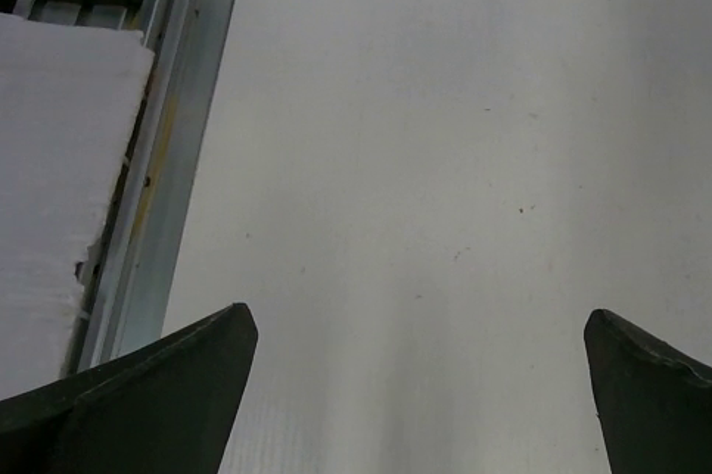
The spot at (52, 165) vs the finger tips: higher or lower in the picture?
higher
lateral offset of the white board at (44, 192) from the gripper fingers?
left by 22.1cm
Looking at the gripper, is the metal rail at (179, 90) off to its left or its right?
left
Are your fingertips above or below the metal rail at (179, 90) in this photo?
below
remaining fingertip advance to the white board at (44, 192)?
~15.1cm
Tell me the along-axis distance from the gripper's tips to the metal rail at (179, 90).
~23.1cm
